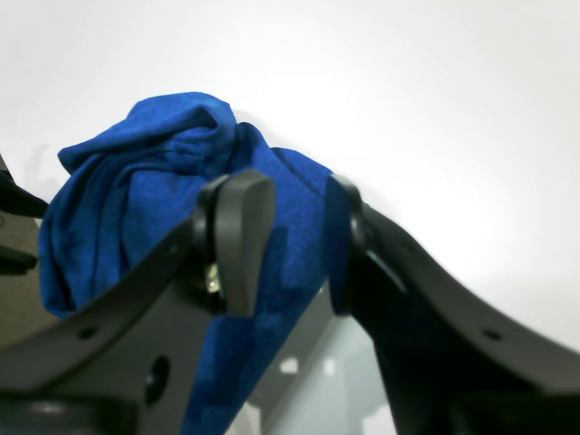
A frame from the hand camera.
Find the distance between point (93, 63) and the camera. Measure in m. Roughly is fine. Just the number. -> 0.30
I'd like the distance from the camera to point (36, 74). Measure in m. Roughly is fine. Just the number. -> 0.32
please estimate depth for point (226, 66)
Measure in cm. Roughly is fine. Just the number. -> 26
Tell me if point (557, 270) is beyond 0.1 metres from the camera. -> Yes.
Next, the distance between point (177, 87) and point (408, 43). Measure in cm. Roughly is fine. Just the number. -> 18
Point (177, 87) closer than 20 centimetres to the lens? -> No.
